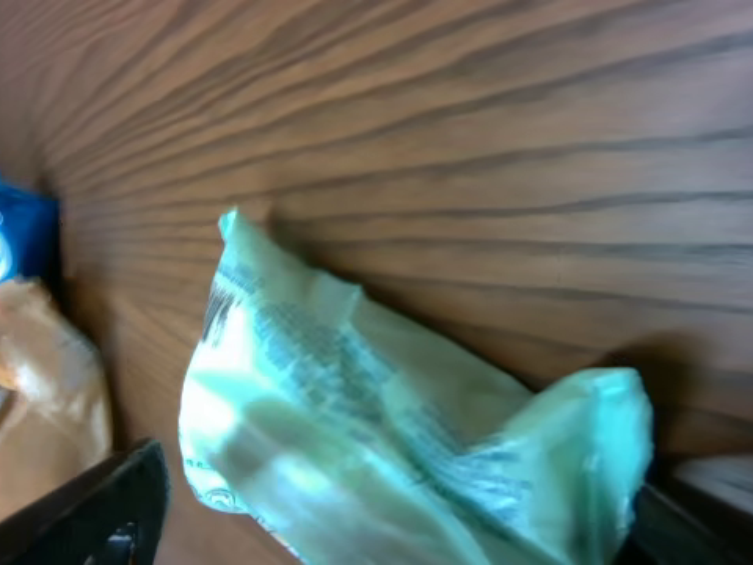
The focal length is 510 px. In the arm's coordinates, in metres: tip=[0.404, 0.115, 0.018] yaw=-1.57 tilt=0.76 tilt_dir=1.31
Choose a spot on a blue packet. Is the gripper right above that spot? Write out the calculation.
Blue packet: pixel (7, 217)
Where the gripper would land: (393, 453)
Offset right in the picture ≈ -0.306 m
Offset up in the picture ≈ 0.018 m
Picture right, in the arm's axes = (cos(yaw), sin(yaw)) = (cos(-1.57), sin(-1.57)) = (0.001, -1.000)
Picture up, in the arm's axes = (-sin(yaw), cos(yaw)) = (1.000, 0.001)
Move = offset right × picture right + offset up × picture up = -0.306 × (0.001, -1.000) + 0.018 × (1.000, 0.001) = (0.018, 0.306) m
Goal = tip + move = (0.404, 0.115) + (0.018, 0.306) = (0.422, 0.421) m
Distance to move = √(0.018² + 0.306²) = 0.307 m
Lined up (within 0.02 m)? 0.307 ≥ 0.02, so no
